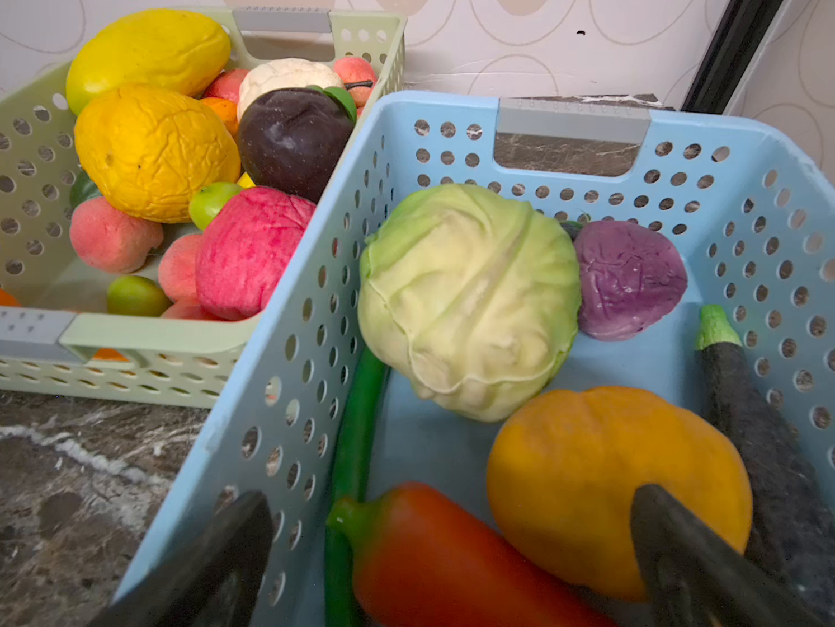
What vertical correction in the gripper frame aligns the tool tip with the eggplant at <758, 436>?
down 0.029 metres
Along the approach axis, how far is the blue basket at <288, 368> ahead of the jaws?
about 0.038 metres
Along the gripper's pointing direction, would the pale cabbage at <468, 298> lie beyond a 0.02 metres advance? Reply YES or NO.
YES
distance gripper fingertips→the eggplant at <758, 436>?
about 0.136 metres
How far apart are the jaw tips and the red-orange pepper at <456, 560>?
about 0.033 metres
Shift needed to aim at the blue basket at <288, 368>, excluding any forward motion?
left 0.052 metres, up 0.012 metres
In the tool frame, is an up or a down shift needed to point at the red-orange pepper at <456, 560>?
down
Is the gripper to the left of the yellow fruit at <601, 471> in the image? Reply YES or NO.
YES
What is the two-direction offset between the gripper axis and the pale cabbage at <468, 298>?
right 0.007 metres, up 0.027 metres
